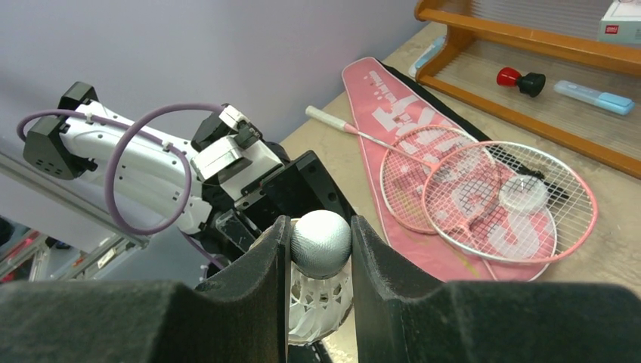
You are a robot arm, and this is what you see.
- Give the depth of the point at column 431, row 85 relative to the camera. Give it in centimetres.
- approximately 72.9cm
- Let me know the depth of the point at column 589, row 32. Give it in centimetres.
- approximately 45.2cm
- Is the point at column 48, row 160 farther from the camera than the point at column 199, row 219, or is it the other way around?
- the point at column 199, row 219
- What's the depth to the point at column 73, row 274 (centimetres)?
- approximately 100.7cm
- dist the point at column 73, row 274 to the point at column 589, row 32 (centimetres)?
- approximately 136.7cm
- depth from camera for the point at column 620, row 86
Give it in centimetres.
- approximately 53.4cm
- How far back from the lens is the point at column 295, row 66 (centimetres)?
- approximately 83.3cm
